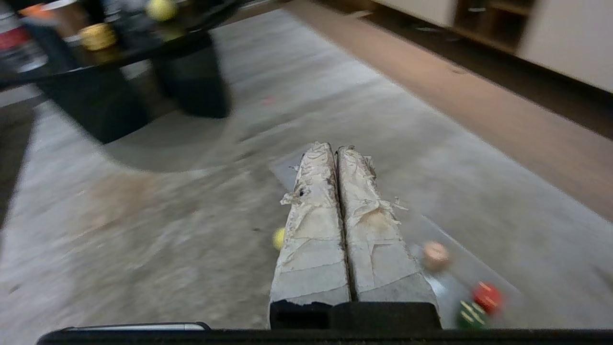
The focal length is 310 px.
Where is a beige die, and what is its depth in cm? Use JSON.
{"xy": [436, 256], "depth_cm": 70.7}
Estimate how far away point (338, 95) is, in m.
1.31
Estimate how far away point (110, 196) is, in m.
1.05
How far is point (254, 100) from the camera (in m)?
1.36
